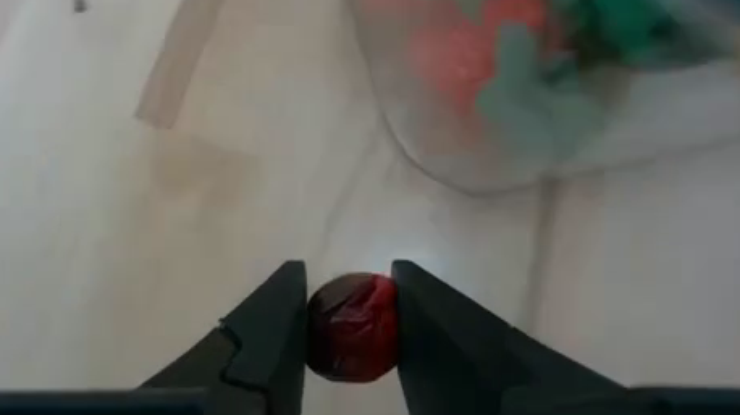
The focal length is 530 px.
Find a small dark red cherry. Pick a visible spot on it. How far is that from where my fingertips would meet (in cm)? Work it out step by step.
Where the fingertips would meet: at (347, 284), depth ≈ 11.0 cm
Small dark red cherry: at (354, 331), depth ≈ 9.0 cm
Ahead = object depth - fingertip depth = 9.0 - 11.0 = -2.0 cm
Right of the fingertips ≈ 0.0 cm
Down from the fingertips ≈ 0.5 cm
Straight-line distance = √(ahead² + right² + down²) = √((-2.0)² + 0.0² + 0.5²) = 2.1 cm
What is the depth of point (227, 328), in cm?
7.4
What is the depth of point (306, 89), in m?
0.15
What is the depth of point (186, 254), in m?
0.14
